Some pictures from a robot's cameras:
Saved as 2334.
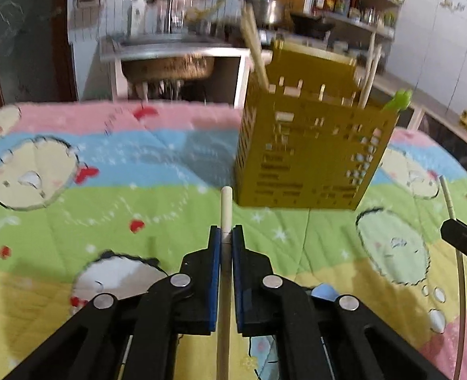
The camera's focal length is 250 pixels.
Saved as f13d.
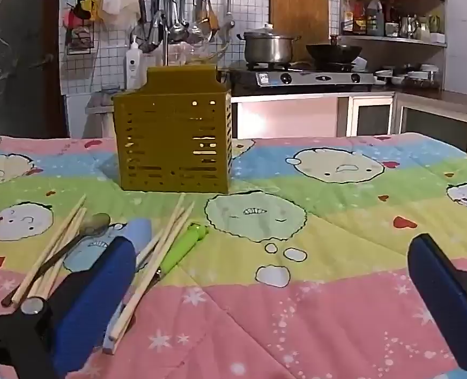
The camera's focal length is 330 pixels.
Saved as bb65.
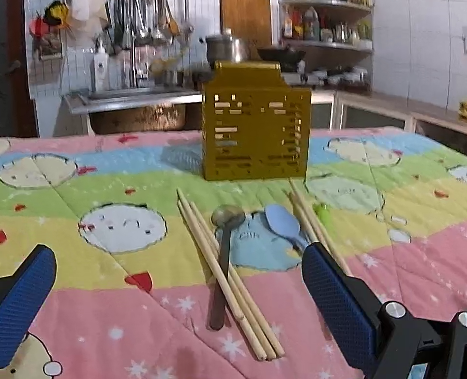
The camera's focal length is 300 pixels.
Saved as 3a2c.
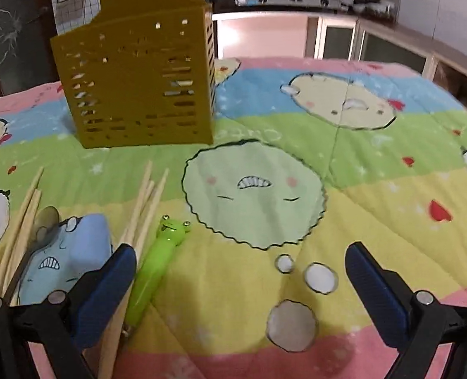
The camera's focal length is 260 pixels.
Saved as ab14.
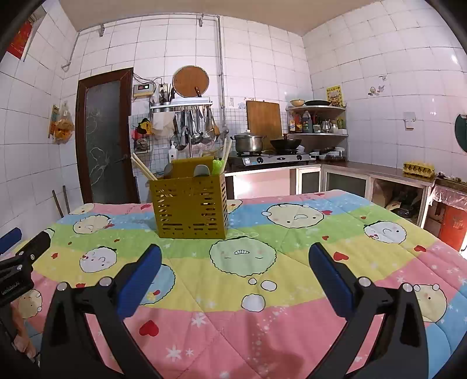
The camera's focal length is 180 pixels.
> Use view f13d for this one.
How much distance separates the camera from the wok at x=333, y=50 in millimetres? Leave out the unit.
1552
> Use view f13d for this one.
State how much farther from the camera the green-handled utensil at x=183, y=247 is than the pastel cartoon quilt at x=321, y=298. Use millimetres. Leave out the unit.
71
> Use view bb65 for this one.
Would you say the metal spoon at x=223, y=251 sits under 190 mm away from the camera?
no
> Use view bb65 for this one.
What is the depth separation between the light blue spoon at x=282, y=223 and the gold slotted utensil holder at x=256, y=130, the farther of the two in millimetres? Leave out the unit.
92
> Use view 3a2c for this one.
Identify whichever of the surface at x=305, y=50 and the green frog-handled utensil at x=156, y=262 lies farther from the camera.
surface at x=305, y=50
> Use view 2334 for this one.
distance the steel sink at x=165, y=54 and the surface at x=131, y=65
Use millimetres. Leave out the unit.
191
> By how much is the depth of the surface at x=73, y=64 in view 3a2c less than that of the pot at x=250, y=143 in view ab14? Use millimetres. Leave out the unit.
1293
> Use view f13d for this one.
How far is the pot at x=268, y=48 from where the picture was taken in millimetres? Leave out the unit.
1457
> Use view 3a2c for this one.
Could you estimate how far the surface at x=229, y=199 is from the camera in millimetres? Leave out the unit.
193
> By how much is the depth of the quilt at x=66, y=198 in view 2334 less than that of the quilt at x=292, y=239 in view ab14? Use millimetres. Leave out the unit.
99
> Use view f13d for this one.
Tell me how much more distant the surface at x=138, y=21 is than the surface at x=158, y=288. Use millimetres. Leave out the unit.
1225
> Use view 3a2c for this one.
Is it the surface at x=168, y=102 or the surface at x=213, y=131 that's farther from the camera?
surface at x=213, y=131
